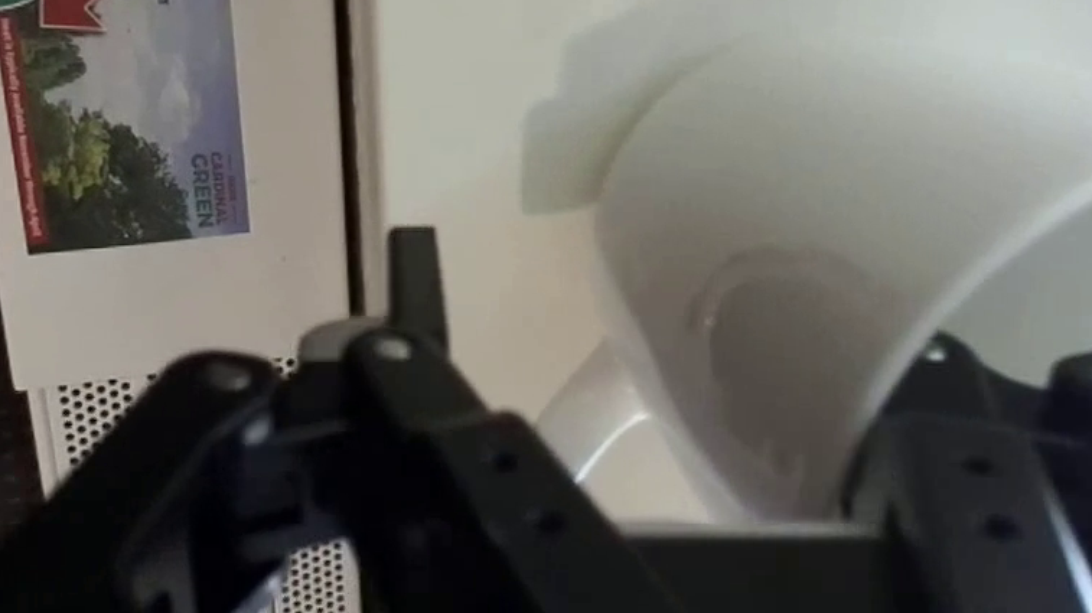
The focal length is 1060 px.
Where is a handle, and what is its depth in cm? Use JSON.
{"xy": [599, 401], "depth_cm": 20.2}
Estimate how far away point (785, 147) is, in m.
0.16
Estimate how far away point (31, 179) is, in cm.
34.9
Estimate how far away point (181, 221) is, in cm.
36.3
